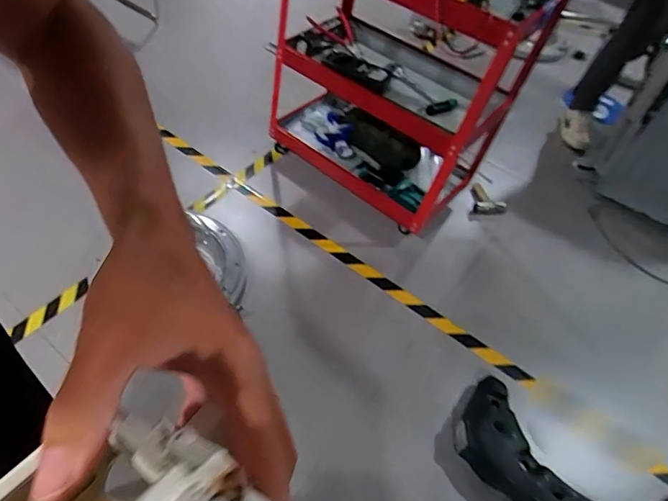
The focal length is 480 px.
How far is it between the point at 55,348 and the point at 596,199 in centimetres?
174.6

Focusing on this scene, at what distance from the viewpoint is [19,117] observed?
1576mm

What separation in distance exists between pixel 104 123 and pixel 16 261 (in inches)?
54.37

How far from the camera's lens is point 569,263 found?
166.0 centimetres

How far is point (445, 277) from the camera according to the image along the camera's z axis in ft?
5.647

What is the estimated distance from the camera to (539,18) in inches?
42.41

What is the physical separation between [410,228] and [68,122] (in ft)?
4.391

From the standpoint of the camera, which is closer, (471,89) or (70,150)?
(70,150)

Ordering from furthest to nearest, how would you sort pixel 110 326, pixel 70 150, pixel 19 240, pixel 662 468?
pixel 19 240 > pixel 662 468 > pixel 70 150 > pixel 110 326

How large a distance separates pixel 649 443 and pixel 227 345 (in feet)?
5.801

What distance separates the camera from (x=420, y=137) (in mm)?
1263

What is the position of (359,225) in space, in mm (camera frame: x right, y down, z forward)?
(76, -80, 1595)

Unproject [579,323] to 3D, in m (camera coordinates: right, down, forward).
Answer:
(0.778, 0.237, 1.641)

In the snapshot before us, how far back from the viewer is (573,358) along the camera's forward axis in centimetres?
165.5

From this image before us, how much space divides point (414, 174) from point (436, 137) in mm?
463

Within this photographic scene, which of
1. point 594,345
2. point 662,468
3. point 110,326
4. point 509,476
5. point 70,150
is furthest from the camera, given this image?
point 594,345

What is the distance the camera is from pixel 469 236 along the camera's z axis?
5.469 ft

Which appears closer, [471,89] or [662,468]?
[662,468]

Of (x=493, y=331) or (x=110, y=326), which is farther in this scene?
(x=493, y=331)

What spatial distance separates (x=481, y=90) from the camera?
1276 millimetres

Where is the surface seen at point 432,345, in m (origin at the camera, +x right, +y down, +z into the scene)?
(0.263, 0.260, 1.344)

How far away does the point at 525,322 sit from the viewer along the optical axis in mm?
1693

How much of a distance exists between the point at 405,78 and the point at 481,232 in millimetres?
562
